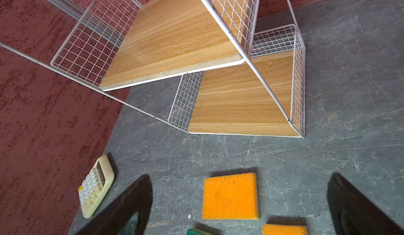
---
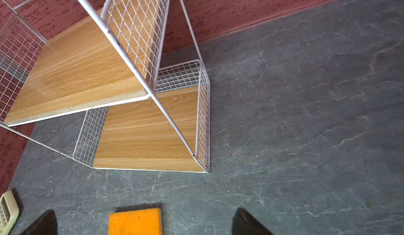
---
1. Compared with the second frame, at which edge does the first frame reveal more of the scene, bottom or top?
Bottom.
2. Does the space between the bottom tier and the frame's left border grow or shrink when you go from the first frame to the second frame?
Shrink.
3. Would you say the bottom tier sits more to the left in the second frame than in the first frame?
Yes.
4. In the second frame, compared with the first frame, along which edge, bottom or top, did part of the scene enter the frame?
Top.
